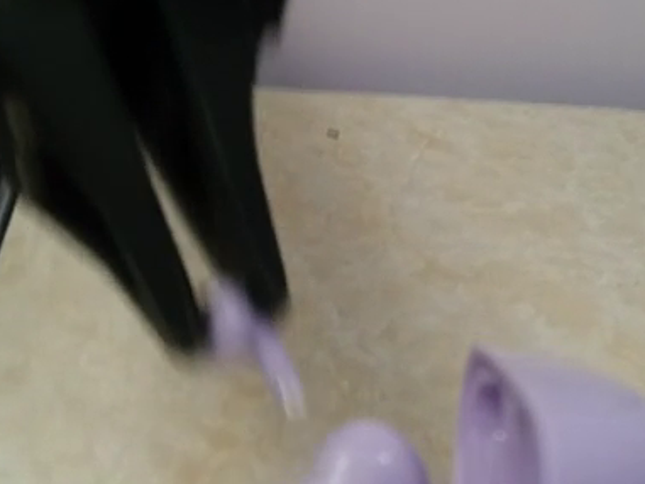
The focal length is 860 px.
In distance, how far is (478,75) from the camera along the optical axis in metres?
0.822

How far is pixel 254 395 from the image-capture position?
416 mm

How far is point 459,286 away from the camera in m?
0.516

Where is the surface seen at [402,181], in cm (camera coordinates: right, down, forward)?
(5.8, -4.4, 62.3)

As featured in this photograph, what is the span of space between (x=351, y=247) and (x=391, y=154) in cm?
14.3

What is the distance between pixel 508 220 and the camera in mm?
591

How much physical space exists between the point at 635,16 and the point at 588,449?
0.833m

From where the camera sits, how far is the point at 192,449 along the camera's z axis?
0.380 m

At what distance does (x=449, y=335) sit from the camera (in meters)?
0.473

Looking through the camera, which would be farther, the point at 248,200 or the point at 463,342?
the point at 463,342

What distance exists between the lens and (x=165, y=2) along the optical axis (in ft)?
0.559

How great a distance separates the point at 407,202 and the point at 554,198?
116 mm

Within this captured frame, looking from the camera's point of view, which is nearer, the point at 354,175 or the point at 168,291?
the point at 168,291

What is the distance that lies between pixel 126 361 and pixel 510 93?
1.775 feet

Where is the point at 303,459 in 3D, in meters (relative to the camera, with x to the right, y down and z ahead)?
(-0.008, 0.098, 0.383)

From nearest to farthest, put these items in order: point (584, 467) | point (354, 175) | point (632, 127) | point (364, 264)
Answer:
point (584, 467)
point (364, 264)
point (354, 175)
point (632, 127)

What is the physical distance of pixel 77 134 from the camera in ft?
0.523

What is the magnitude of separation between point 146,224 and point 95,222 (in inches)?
1.06

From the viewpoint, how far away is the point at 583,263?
55.3 cm

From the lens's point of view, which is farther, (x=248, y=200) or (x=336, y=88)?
(x=336, y=88)

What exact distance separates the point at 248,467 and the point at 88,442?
72mm

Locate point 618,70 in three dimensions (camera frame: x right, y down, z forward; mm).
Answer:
(302, -174, 840)

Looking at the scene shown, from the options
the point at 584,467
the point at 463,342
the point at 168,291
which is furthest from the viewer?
the point at 463,342
